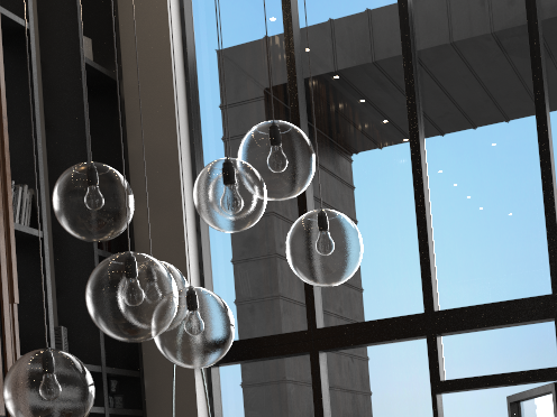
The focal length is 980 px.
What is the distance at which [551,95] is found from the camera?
21.5 feet

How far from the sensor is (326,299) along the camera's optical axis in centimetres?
694

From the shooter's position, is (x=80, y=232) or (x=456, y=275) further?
(x=456, y=275)

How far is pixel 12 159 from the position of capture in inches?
266

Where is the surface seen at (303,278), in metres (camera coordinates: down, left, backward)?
(0.21, -0.08, -3.04)

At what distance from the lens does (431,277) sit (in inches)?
257

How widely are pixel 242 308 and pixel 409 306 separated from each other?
129 centimetres

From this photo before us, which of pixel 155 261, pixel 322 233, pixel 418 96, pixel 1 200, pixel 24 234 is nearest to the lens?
pixel 155 261

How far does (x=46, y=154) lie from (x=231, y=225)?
5.00 meters

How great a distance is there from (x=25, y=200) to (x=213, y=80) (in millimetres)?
1864

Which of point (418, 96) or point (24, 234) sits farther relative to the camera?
point (418, 96)

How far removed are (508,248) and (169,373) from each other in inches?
100

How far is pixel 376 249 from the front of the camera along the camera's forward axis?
22.5ft

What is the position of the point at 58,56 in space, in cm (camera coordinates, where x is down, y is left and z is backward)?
(-100, 150, -743)

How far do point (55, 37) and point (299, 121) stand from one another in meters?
1.78

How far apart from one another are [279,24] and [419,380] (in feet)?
9.21

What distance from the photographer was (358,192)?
701 centimetres

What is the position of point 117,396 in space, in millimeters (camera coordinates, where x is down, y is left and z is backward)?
(1314, 1146, -6989)

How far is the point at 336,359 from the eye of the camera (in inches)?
268

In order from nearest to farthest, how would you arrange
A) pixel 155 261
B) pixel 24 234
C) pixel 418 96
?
pixel 155 261 → pixel 24 234 → pixel 418 96

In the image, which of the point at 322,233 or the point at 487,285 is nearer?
the point at 322,233

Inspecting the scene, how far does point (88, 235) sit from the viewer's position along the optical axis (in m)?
3.09

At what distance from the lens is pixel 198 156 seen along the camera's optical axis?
7591 mm
